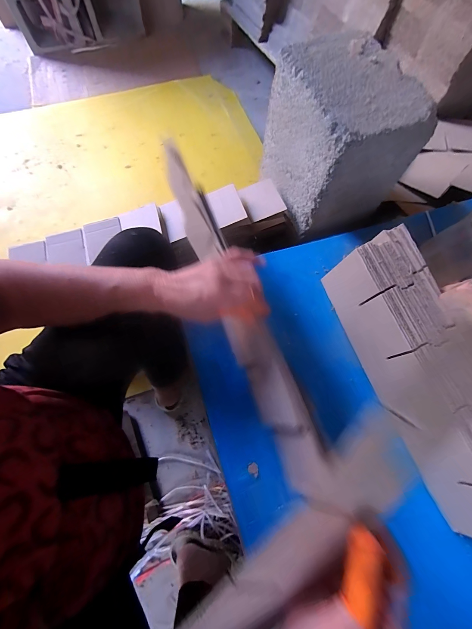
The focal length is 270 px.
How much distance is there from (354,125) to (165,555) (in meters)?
0.905

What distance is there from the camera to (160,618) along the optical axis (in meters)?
0.563

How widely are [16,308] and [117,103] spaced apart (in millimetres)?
1129

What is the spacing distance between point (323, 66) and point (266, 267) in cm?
33.2

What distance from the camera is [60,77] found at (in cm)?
112.1

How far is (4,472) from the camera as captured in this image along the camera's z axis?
21.0 cm

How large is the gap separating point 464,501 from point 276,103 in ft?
2.316

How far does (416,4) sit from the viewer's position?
64.4 cm

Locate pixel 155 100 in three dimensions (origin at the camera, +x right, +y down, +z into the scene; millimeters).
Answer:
(-321, -857, 1085)

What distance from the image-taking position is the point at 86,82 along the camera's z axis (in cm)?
111.7

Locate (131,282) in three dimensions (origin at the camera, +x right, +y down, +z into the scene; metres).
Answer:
(-0.123, -0.038, 0.319)

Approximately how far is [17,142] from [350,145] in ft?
3.805

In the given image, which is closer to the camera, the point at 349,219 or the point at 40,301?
the point at 40,301

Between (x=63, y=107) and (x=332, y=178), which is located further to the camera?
(x=63, y=107)

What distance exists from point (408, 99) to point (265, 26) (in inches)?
37.95

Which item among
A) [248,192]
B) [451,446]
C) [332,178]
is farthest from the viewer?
[248,192]

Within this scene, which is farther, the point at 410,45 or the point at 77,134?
the point at 77,134

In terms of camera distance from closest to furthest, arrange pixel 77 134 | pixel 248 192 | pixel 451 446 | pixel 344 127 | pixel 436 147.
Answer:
pixel 451 446
pixel 344 127
pixel 248 192
pixel 436 147
pixel 77 134

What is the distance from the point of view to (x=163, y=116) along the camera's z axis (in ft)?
3.465

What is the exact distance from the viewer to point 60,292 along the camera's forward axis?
12.20 inches

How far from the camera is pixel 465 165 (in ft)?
2.097

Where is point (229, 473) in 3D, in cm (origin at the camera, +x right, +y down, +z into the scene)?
(-1.0, 23.6, 40.4)

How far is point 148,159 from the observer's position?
979 mm
